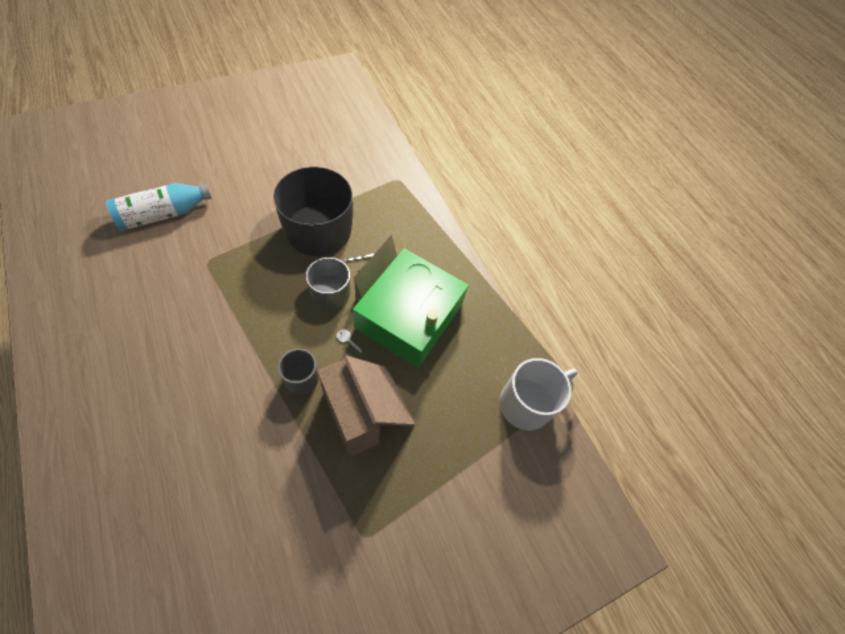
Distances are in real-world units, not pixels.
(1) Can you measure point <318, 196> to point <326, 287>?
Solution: 8.3 inches
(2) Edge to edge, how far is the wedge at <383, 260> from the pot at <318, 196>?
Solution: 3.4 inches
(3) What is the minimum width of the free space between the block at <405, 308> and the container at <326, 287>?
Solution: 1.7 inches
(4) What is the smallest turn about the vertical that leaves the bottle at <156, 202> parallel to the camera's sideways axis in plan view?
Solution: 26 degrees
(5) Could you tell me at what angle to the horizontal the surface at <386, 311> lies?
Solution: 0 degrees
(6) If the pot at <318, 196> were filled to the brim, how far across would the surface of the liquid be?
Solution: 5.5 inches
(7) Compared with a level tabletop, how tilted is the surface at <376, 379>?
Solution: 59 degrees
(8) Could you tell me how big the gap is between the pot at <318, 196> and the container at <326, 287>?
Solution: 1.7 inches
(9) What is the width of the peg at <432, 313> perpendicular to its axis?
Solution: 0.8 inches
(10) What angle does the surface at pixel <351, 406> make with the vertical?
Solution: 90 degrees
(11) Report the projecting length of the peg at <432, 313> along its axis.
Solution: 1.1 inches
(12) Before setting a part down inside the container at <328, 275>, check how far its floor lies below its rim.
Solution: 2.2 inches
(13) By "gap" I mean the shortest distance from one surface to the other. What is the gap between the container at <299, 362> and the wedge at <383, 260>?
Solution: 5.9 inches
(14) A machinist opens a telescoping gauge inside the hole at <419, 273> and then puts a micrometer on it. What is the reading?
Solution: 1.7 inches
